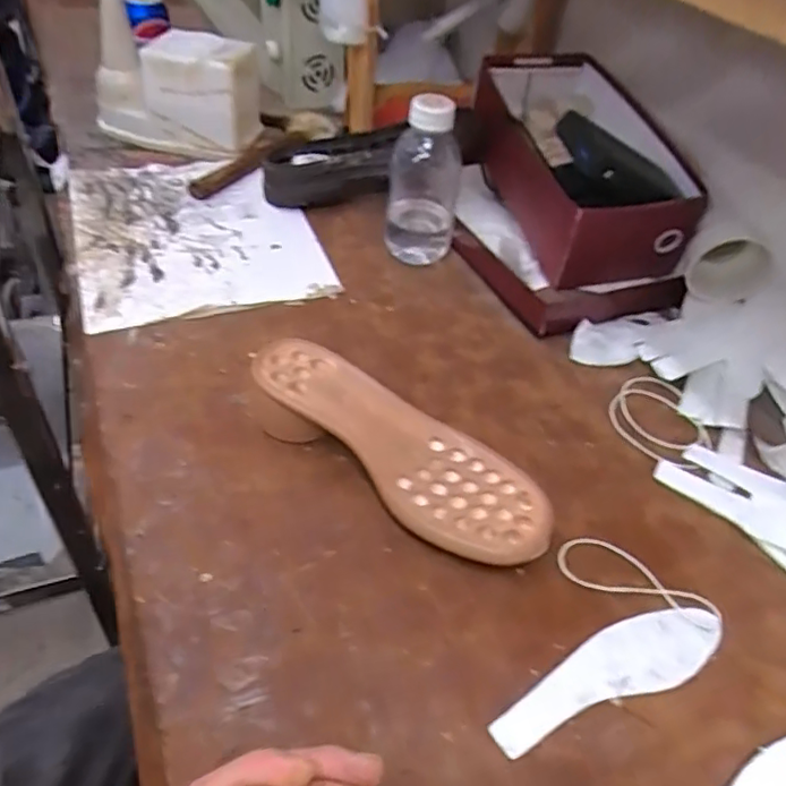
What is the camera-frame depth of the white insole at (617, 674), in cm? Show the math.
Opposite edges: (488, 729), (721, 625)
True span across the view ≈ 15.3 cm
Apparent span = √((721 − 488)² + (729 − 625)²) = 255 px
Focal length ≈ 650 px
Distance = focal length × true span ÷ apparent span = 650 × 15.3 ÷ 255 = 39.0 cm
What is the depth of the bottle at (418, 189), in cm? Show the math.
Opposite edges: (433, 93), (416, 266)
True span across the view ≈ 17.3 cm
Apparent span = √((433 − 416)² + (266 − 93)²) = 174 px
Distance = focal length × true span ÷ apparent span = 650 × 17.3 ÷ 174 = 64.6 cm
